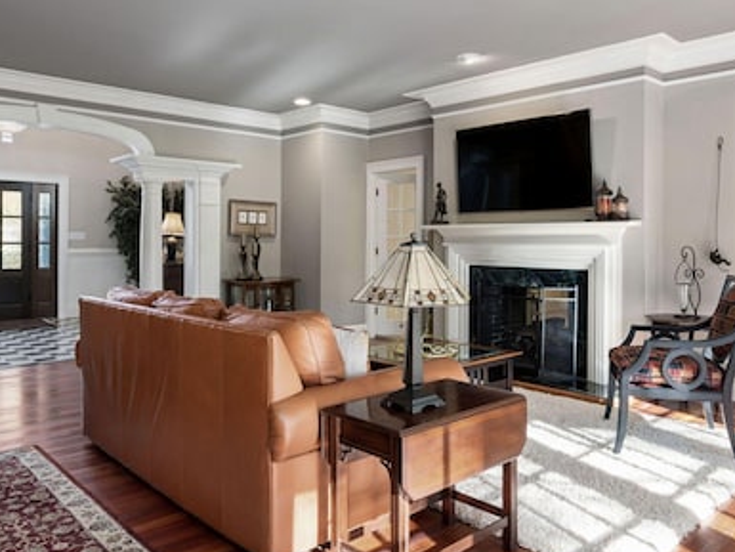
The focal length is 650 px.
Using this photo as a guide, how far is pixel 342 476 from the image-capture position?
2.25 metres

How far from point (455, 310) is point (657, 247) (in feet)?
5.89

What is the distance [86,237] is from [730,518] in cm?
865

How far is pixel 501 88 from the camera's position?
5.17m

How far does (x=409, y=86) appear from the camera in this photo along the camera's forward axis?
18.2 feet

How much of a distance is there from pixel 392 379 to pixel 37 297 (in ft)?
26.0

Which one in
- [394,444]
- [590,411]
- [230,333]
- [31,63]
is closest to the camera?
[394,444]

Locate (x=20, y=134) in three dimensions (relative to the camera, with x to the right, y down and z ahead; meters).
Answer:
(-4.45, -1.83, 8.50)

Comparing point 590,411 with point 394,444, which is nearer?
point 394,444

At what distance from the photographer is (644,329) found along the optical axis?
154 inches

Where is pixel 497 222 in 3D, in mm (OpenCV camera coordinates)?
(1070, -442, 5266)

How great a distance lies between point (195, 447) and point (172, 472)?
10.7 inches

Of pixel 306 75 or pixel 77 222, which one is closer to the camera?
pixel 306 75

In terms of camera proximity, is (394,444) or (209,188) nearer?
(394,444)

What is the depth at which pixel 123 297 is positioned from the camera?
3.37m

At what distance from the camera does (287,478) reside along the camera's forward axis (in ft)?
7.09

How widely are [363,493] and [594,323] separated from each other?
112 inches

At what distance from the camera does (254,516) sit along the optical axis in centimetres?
221

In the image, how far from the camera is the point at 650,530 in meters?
2.39

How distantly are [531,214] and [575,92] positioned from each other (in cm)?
97

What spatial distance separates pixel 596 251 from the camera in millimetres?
4588

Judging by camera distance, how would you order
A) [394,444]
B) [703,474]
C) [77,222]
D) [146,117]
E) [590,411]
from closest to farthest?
[394,444] < [703,474] < [590,411] < [146,117] < [77,222]

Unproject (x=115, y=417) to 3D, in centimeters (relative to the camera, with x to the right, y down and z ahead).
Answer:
(-120, 67, 319)
